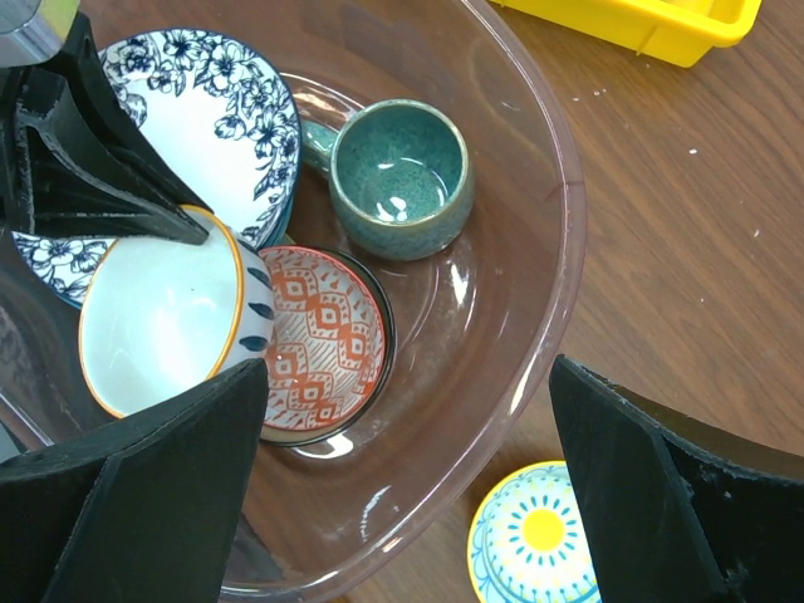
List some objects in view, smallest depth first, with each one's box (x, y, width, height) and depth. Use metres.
1. orange patterned bowl: [260, 246, 126, 185]; 0.329 m
2. blue floral plate: [14, 29, 286, 278]; 0.361 m
3. blue floral plate: [467, 461, 135, 142]; 0.371 m
4. transparent brown plastic basin: [0, 0, 585, 602]; 0.402 m
5. green ceramic mug: [302, 99, 172, 161]; 0.406 m

